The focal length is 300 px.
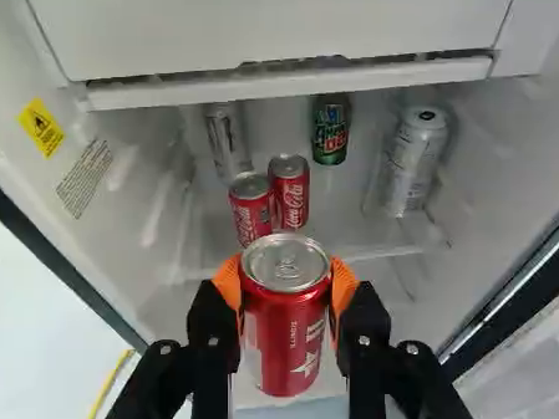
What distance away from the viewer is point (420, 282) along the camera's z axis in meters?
0.485

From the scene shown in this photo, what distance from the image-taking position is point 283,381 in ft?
0.640

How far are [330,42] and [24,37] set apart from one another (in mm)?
206

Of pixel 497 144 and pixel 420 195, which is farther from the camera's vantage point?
pixel 420 195

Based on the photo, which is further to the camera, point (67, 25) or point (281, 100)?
point (281, 100)

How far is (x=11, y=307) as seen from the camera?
31.97 inches

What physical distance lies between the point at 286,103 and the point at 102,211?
0.367 meters

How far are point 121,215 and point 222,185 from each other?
0.318 metres

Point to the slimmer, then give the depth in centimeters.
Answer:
(227, 142), 47.8 centimeters

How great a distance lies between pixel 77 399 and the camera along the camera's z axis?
2.097ft

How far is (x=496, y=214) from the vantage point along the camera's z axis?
31.9 cm

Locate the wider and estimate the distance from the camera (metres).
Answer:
(417,159), 0.385 metres

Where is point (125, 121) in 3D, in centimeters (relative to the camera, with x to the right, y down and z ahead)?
(-16.4, -9.3, 32.4)

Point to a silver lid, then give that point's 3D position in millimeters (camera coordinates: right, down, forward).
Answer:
(286, 264), at (4, 32, 171)

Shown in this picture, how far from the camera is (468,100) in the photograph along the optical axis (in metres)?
0.343

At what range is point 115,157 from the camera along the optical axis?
29.8 cm

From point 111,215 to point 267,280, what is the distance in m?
0.197

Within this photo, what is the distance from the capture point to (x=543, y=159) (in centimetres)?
25.9

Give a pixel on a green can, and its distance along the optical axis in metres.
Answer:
(330, 131), 0.515 metres

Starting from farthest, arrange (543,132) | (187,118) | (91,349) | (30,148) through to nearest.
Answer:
(91,349) > (187,118) > (543,132) > (30,148)

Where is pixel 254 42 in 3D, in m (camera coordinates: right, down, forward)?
(-0.018, -0.120, 0.220)
